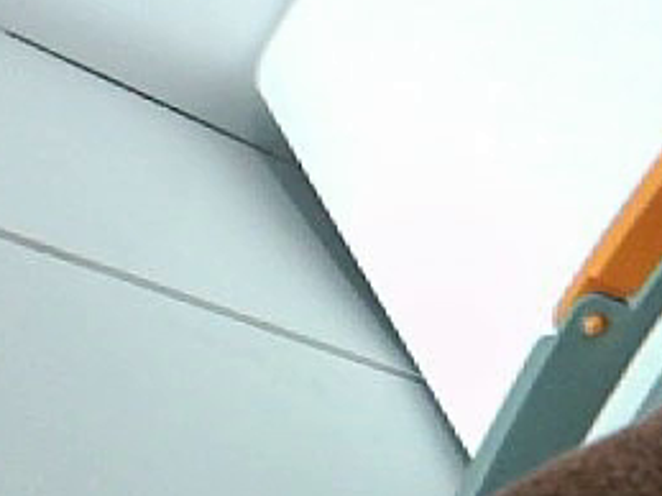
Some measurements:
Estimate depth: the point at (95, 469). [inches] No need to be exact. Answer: About 21 inches.
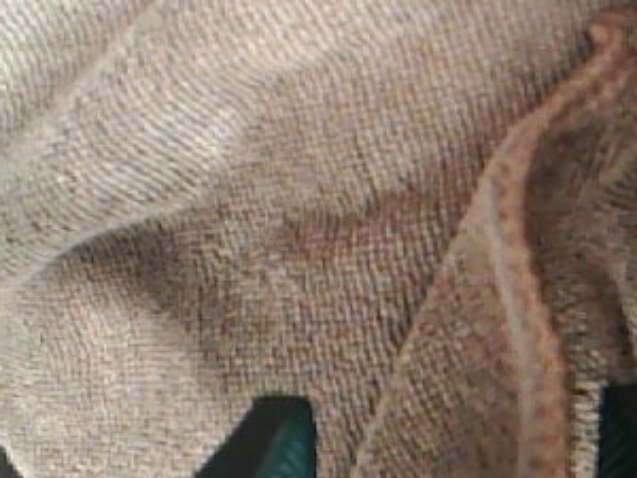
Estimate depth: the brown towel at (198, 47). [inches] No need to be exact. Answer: About 6 inches.
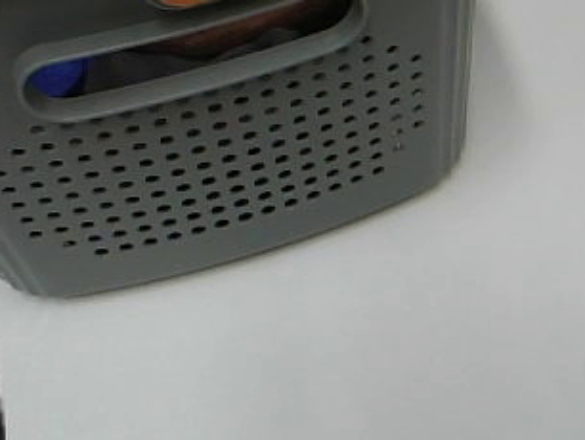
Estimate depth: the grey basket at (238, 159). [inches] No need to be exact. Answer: About 15 inches.
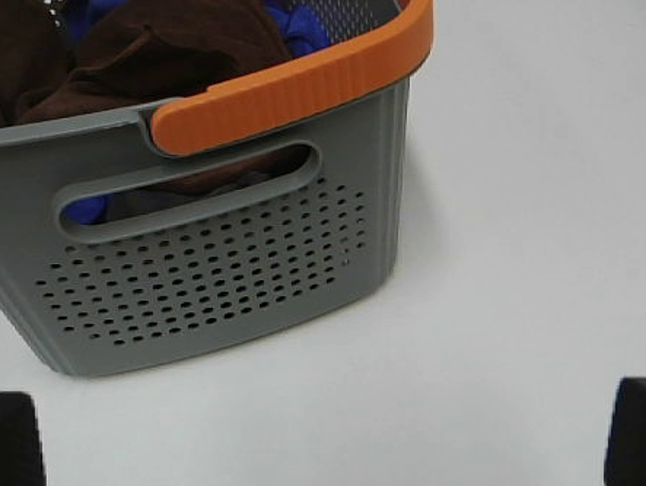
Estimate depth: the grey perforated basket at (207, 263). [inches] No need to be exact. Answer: About 14 inches.
